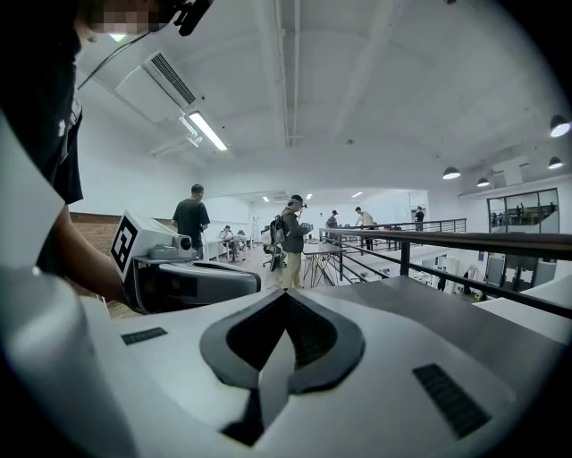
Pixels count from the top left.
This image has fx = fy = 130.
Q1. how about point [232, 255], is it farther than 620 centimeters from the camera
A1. no

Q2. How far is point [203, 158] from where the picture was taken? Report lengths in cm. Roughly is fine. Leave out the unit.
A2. 341

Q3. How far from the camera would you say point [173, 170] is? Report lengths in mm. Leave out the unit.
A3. 2824

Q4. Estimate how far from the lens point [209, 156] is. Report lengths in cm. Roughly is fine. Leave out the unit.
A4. 350

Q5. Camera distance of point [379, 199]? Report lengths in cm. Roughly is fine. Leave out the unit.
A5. 486

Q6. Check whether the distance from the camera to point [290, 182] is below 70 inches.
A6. no

